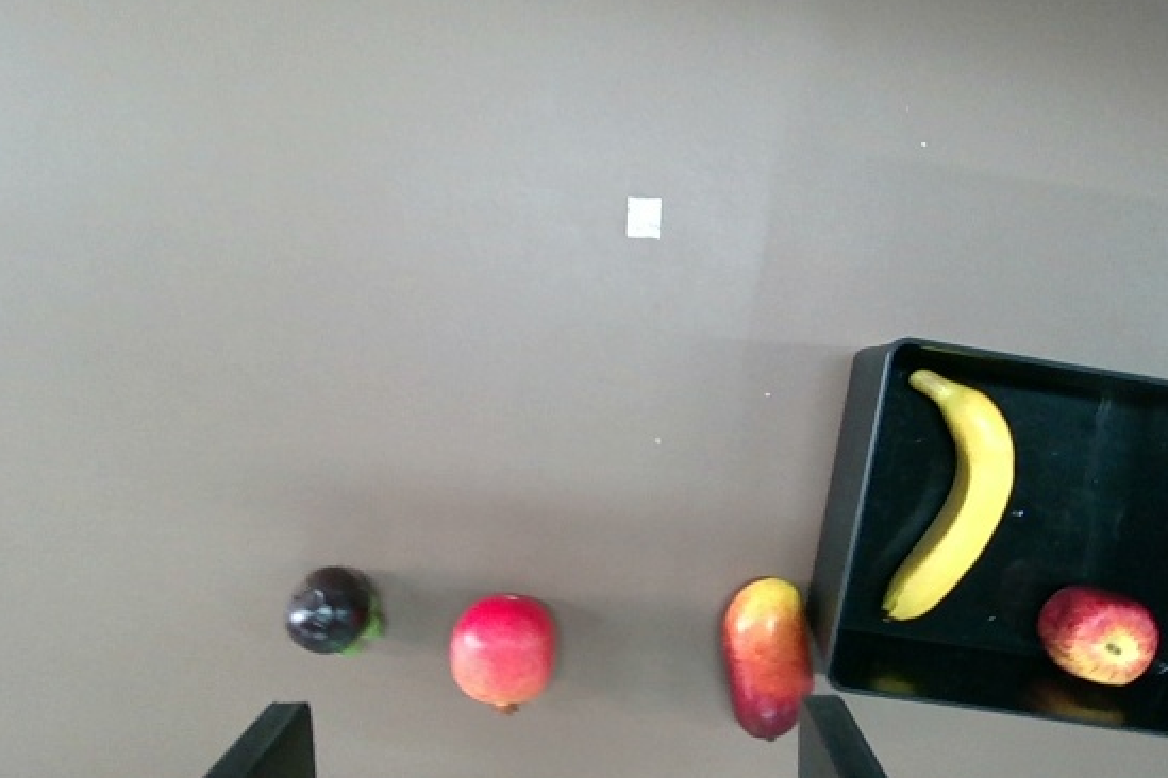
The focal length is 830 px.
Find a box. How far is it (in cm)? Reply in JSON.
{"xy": [1147, 498], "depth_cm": 64.5}
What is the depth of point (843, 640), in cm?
63.8
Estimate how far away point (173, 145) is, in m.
0.602
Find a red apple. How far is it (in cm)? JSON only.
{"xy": [1100, 636], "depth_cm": 60.0}
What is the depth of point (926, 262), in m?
0.621
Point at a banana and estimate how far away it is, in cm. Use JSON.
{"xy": [962, 526], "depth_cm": 59.9}
